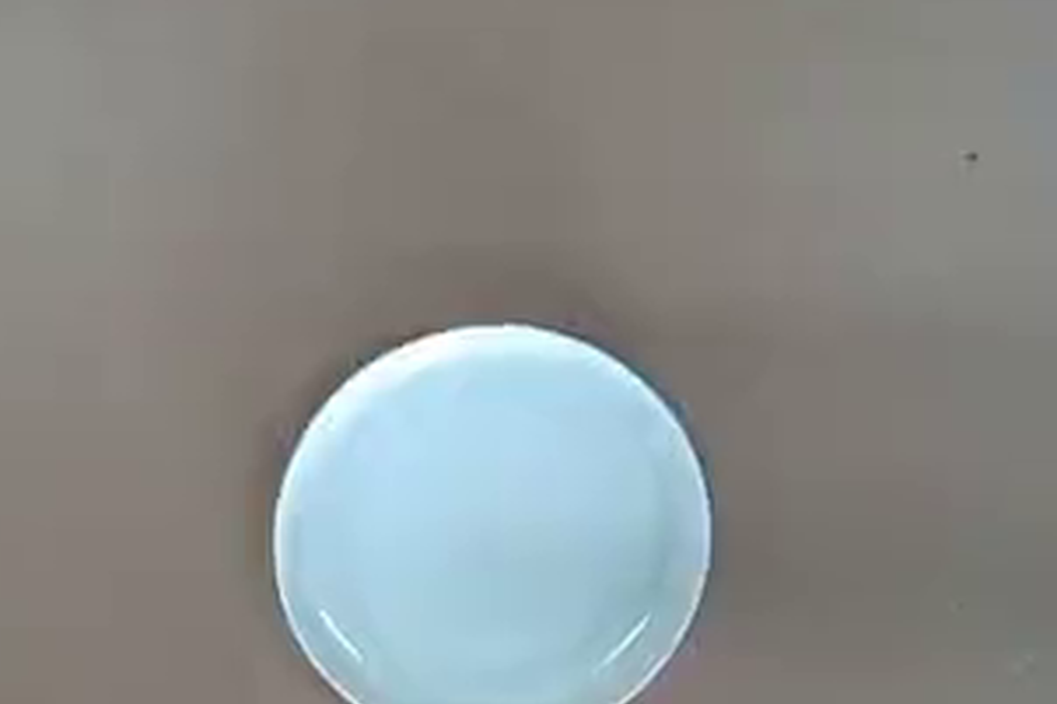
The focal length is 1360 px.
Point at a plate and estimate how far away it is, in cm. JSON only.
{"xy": [495, 495], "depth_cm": 59.0}
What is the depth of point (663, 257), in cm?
57.3
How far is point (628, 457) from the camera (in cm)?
58.2
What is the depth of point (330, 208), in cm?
56.8
